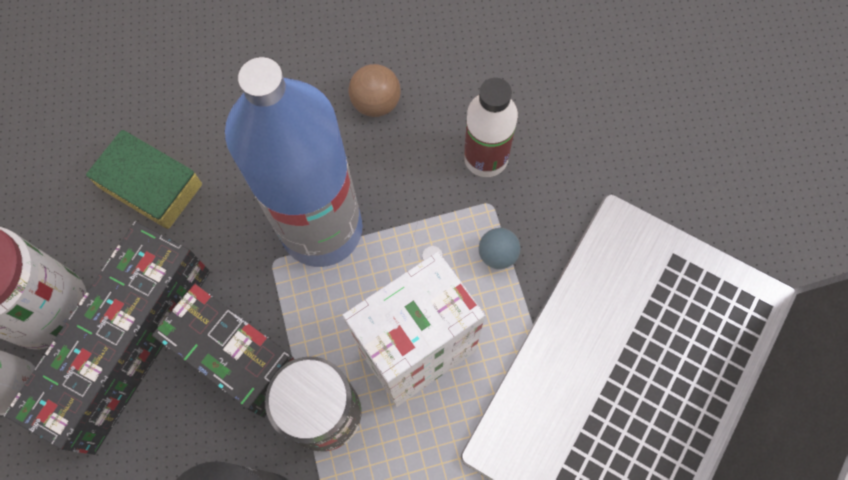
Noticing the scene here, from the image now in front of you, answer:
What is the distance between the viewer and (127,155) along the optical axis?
0.83 m

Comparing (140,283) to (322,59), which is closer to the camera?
(140,283)

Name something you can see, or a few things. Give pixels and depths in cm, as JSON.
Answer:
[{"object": "bottle", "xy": [490, 128], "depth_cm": 75.8}, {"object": "ball", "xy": [374, 90], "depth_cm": 83.5}]

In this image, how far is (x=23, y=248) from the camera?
27.66 inches

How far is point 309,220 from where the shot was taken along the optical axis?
69.5 centimetres

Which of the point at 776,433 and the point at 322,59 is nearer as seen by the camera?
the point at 776,433

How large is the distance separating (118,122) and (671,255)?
0.62 metres

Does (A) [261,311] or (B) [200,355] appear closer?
(B) [200,355]

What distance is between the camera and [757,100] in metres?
0.89

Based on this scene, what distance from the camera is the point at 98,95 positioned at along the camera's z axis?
2.945ft

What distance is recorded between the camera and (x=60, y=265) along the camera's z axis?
77.9 centimetres

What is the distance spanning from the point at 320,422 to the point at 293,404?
0.092 ft

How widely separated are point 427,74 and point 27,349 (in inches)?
20.34

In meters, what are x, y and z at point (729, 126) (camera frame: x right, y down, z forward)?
(0.339, -0.126, 0.875)

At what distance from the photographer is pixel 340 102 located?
2.922 feet

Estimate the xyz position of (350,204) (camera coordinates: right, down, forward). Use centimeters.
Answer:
(-6.9, -3.3, 73.9)

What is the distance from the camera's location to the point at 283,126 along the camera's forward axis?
22.64 inches

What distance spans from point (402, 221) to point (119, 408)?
0.34 m
